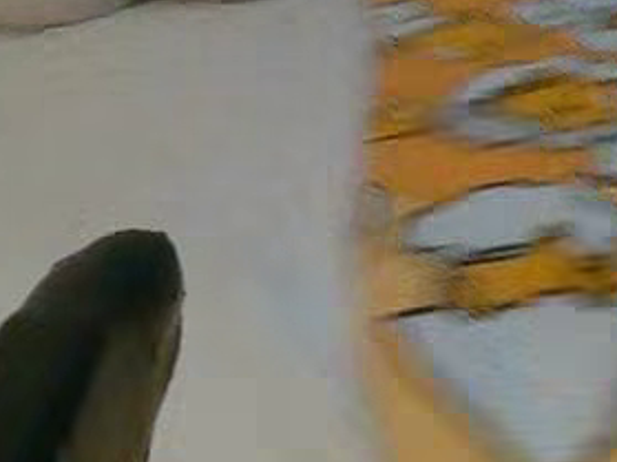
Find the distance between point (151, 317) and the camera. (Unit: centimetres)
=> Around 9 cm.
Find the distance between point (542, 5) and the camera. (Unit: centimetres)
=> Around 95 cm.
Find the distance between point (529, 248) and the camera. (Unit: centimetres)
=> Around 49 cm.
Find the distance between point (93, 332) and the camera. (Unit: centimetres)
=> Around 8 cm.
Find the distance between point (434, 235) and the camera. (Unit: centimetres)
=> Around 52 cm.
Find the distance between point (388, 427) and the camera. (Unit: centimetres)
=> Around 38 cm.
